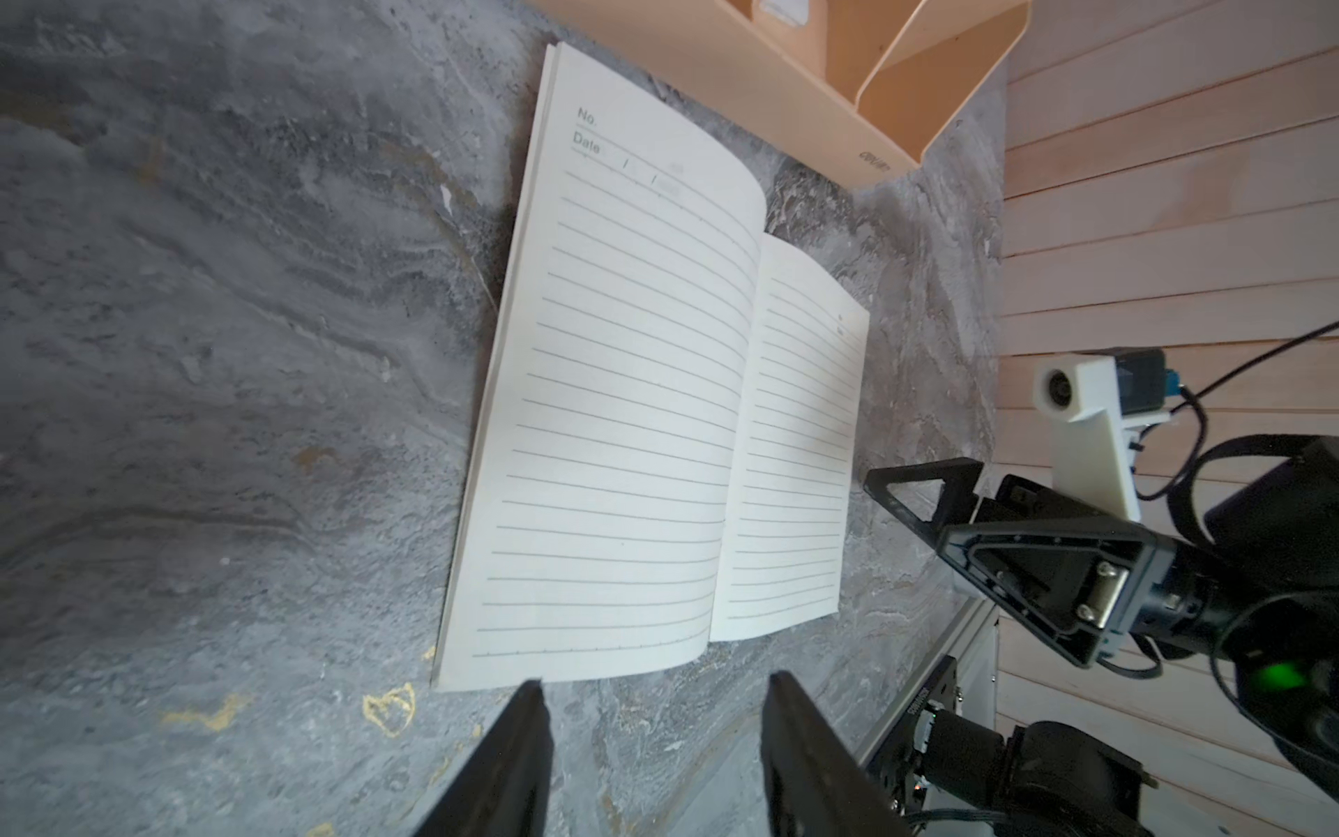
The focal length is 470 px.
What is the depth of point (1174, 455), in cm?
51.7
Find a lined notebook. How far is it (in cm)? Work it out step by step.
Location: (653, 515)
Opposite edges: (628, 673), (723, 147)
Apparent size = sqrt((723 - 628)^2 + (673 - 147)^2) = 535 px
Actual size: about 22.8 cm
Distance = focal length * actual size / apparent size = 470 * 22.8 / 535 = 20.0 cm
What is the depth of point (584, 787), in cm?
19.0
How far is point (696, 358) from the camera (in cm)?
21.9
